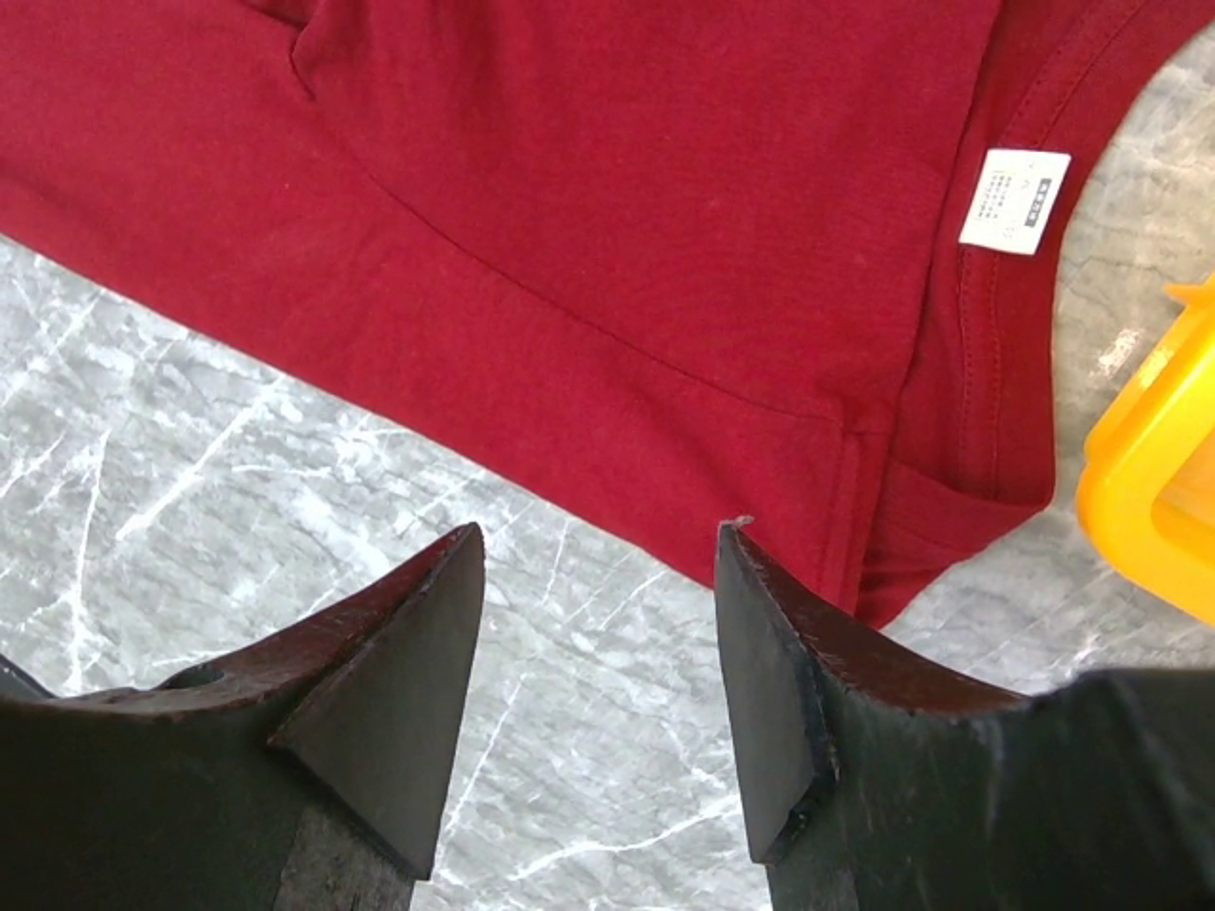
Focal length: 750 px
**Question:** To centre the yellow tray seen at x=1145, y=503 in the next shot, should the wrist yaw right or left?
**Answer:** Right

**Question:** To centre the small white tag seen at x=1018, y=181, which direction would be productive to pan, left or right?
**Answer:** Right

